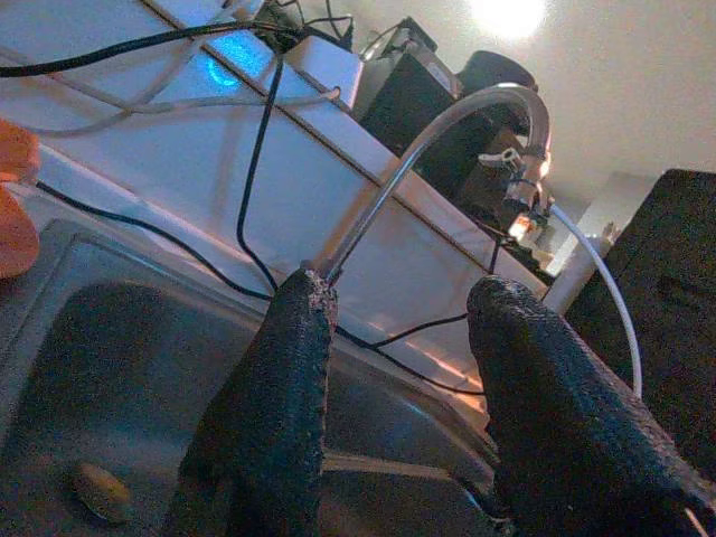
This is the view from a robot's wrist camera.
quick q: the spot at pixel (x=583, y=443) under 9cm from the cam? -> Yes.
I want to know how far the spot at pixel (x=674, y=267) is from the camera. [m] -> The camera is 0.567m from the spot at pixel (x=674, y=267).
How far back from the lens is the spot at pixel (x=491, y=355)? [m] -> 0.087m or so.
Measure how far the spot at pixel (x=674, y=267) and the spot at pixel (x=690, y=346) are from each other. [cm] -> Estimated: 10.5cm.
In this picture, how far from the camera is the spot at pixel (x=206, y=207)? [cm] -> Roughly 51.7cm.
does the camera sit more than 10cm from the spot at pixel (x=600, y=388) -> No.
